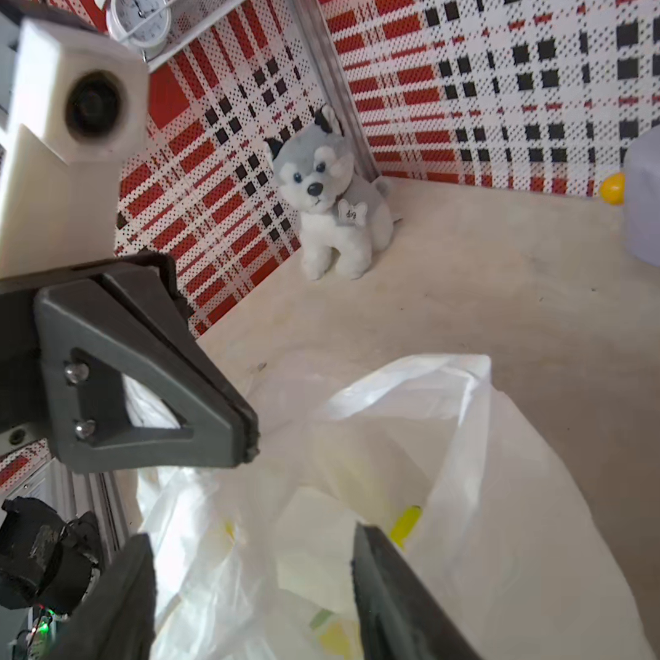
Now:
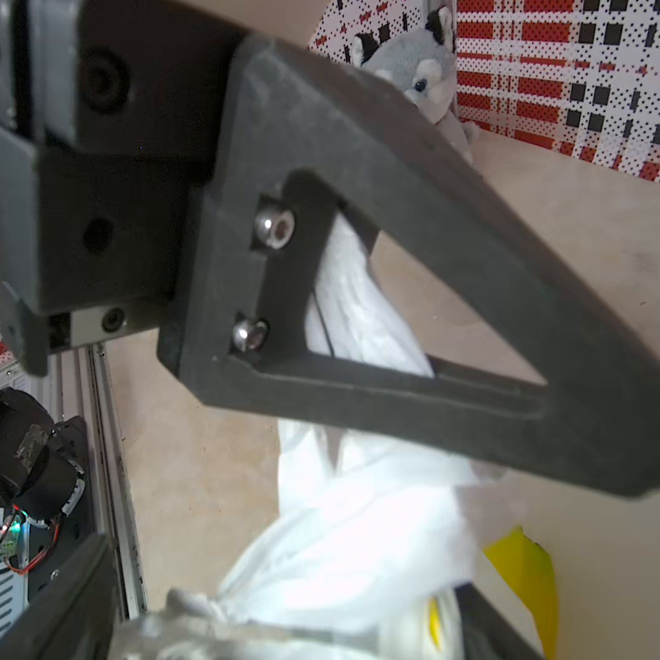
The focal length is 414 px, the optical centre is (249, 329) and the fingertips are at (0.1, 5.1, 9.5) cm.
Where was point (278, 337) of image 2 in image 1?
[109, 424]
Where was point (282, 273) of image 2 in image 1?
[97, 391]
